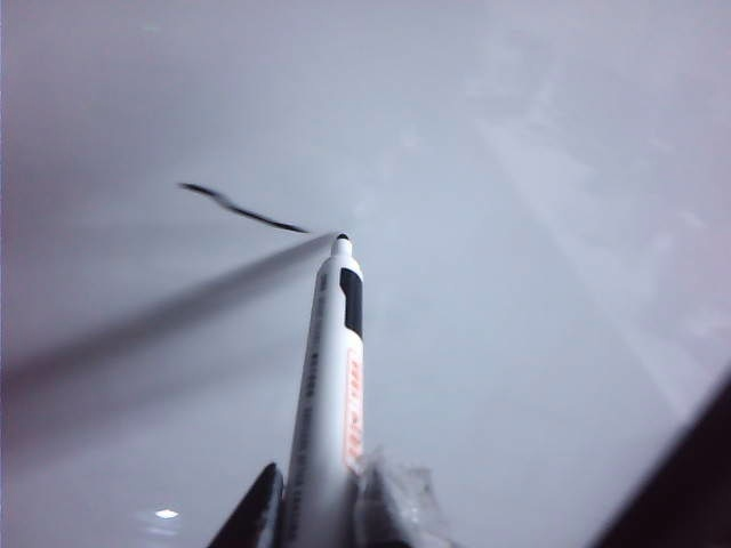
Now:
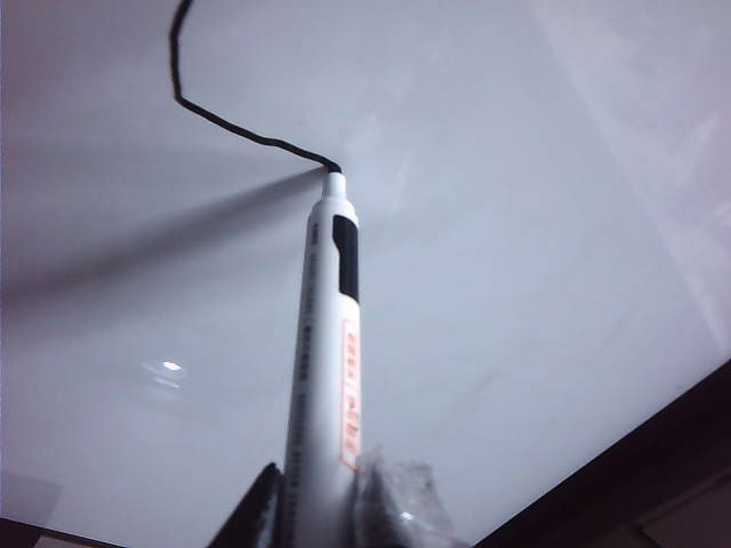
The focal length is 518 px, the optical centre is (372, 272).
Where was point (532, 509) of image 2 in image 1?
out of view
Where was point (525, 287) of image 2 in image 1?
[453, 442]
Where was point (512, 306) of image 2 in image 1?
[445, 458]
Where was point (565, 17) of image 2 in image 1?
[436, 267]
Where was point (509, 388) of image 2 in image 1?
[460, 530]
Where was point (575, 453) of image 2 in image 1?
out of view
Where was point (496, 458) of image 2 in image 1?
out of view
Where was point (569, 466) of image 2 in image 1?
out of view
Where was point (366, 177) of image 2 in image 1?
hidden
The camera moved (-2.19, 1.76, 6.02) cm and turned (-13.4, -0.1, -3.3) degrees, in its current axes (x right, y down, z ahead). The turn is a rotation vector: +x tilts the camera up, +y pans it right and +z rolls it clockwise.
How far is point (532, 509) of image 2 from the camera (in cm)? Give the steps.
Match in image 1: out of view, so can't triangulate
Depth by eye: about 30.8 cm
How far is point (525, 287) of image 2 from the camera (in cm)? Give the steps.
Match in image 1: (453, 442)
Lens distortion: small
Without the rotation = (453, 442) rotated by (13.4, 0.1, 3.3) degrees = (444, 319)
Parallax in x = 444 - 525 = -81 px
Pixels from centre = 444 - 372 = 72 px
Depth = (focal length * move right - pixels from centre * move ahead) / parallax = (518 * (-2.19) - 72 * 6.02) / (-81) = (-1134.42 - 433.44) / (-81) = -1567.86 / (-81) = 19.4 cm
